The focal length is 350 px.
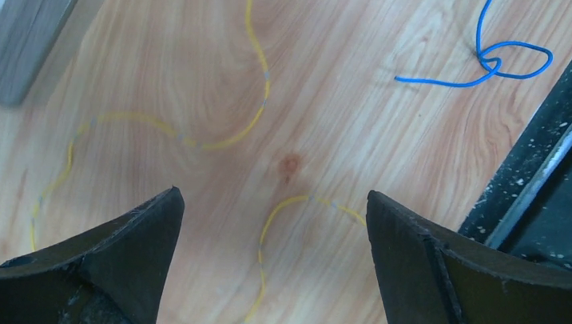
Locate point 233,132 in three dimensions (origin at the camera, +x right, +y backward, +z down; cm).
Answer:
(-2.9, -19.3, -1.7)

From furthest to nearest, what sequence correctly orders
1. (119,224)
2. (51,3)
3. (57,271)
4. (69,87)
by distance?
(69,87), (51,3), (119,224), (57,271)

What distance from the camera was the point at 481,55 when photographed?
0.618ft

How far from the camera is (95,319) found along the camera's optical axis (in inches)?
2.98

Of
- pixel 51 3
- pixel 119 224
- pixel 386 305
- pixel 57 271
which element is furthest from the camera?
pixel 51 3

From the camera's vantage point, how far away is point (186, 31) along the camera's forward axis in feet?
0.579

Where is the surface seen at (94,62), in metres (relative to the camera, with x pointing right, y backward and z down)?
(-0.101, -0.178, -0.053)

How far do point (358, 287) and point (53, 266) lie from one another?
0.196 meters

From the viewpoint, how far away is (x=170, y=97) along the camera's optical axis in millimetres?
186

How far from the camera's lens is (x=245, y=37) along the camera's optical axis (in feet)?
0.588

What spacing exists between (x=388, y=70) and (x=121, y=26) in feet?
0.468

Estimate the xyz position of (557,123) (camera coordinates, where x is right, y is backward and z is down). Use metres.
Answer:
(0.165, -0.213, -0.023)

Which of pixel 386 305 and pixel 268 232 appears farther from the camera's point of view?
pixel 268 232

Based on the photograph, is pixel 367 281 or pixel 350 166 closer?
pixel 350 166

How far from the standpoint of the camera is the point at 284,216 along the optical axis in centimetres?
21.0

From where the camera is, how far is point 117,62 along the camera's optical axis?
17.8 centimetres

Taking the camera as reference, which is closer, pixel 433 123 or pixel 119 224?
pixel 119 224

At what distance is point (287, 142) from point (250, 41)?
0.058 meters

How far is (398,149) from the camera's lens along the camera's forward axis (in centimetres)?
20.2

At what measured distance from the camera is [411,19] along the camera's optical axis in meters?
0.182

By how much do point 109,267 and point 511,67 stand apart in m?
0.215

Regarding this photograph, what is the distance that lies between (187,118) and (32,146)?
0.293 feet

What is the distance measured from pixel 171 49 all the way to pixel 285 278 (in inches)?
6.03
